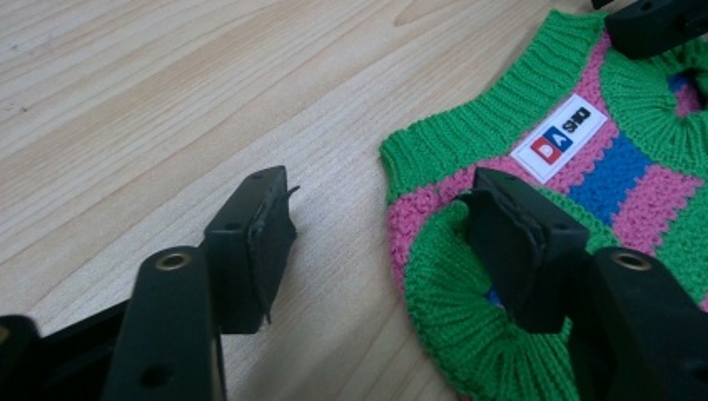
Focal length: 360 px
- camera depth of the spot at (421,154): 116 millimeters
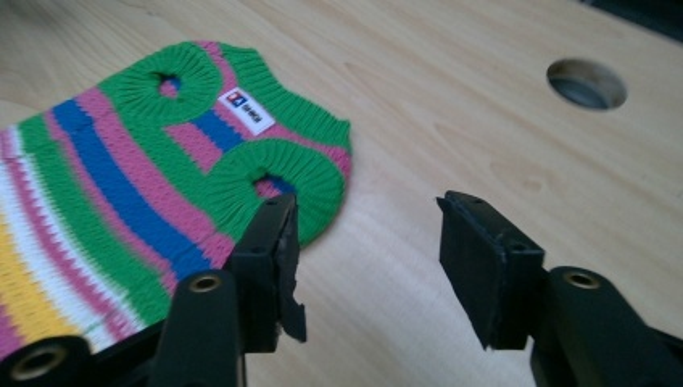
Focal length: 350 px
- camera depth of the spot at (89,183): 178 millimeters
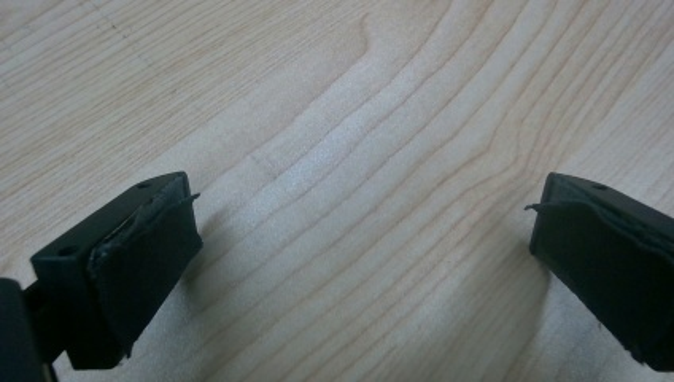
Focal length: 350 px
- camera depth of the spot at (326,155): 107 millimeters
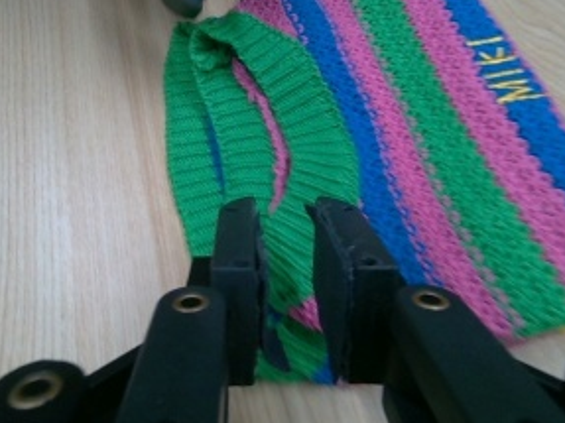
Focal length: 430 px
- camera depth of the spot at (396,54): 190 millimeters
